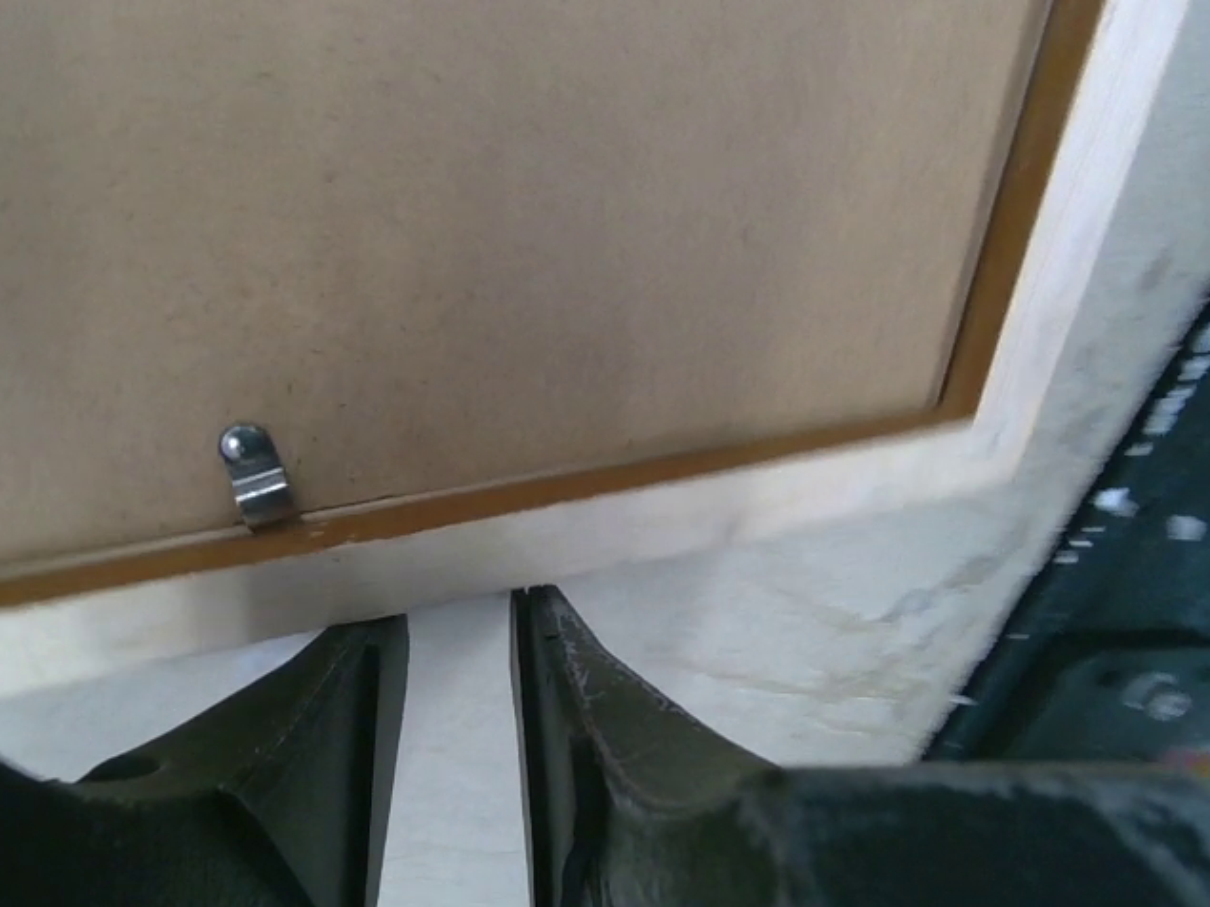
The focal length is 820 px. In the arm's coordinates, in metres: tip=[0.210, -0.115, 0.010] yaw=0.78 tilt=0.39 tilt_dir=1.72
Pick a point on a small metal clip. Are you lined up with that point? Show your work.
Small metal clip: at (263, 496)
Going straight down, the gripper lands at: (461, 603)
Offset right in the picture ≈ -0.031 m
Offset up in the picture ≈ 0.027 m
Picture right, in the arm's axes = (cos(yaw), sin(yaw)) = (cos(0.78), sin(0.78)) = (0.711, 0.703)
Picture up, in the arm's axes = (-sin(yaw), cos(yaw)) = (-0.703, 0.711)
Move = offset right × picture right + offset up × picture up = -0.031 × (0.711, 0.703) + 0.027 × (-0.703, 0.711) = (-0.041, -0.003) m
New position = tip + move = (0.210, -0.115) + (-0.041, -0.003) = (0.169, -0.118) m
Length of the move = √((-0.041)² + (-0.003)²) = 0.041 m
Lined up (within 0.02 m)? 0.041 ≥ 0.02, so no
